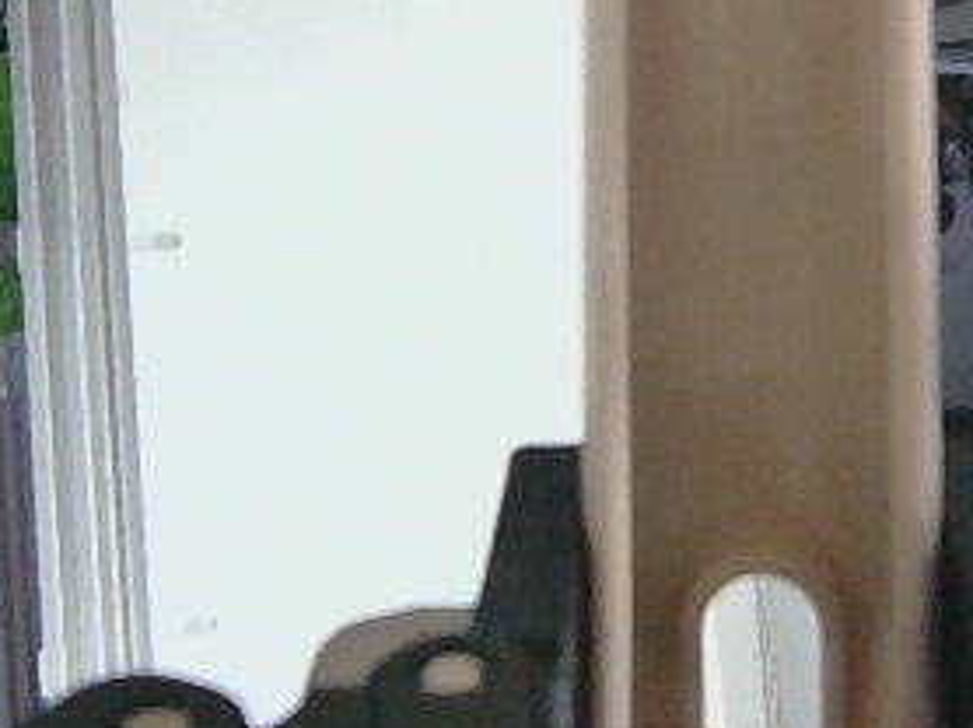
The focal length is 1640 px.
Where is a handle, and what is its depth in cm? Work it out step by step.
Pixel: (761, 113)
Edge pixels: (589, 327), (936, 327)
Size in pixels = 936 - 589 = 347 px
Physical size ≈ 2.8 cm
Distance from the camera = focal length × physical size / size in pixels = 1640 × 2.8 / 347 = 13.2 cm
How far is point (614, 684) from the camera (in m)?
0.131
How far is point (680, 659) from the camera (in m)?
0.131
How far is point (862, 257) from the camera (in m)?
0.133
